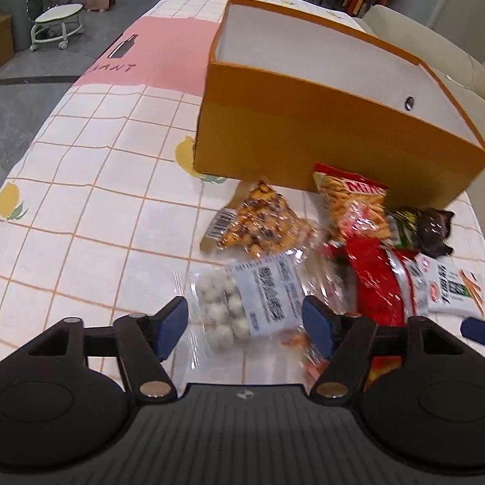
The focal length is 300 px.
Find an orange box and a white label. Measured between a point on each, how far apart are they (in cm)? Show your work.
Orange box: at (300, 90), depth ≈ 19.2 cm
White label: at (268, 286), depth ≈ 19.6 cm
Offset across the image ≈ 13.7 cm
Depth offset = 19.6 − 19.2 = 0.4 cm
Total distance = √(offset across the image² + depth offset²) = √(13.7² + 0.4²) = 13.7 cm
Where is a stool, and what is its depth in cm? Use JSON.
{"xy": [65, 13], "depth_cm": 93.6}
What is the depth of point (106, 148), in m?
0.263
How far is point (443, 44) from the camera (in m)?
0.787
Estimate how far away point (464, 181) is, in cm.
25.5
